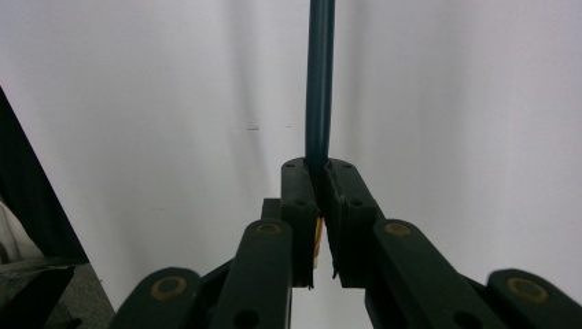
Depth estimate for pixel (x=411, y=191), please.
17.6 centimetres
Which object lies further away from the lens, pixel (x=213, y=28) or pixel (x=360, y=207)?
pixel (x=213, y=28)
I need to know: is pixel (x=423, y=214) over 40 centimetres from the camera? Write 1 for yes and 0 for no.
0
Which is farther out, pixel (x=135, y=65) or pixel (x=396, y=239)?
pixel (x=135, y=65)
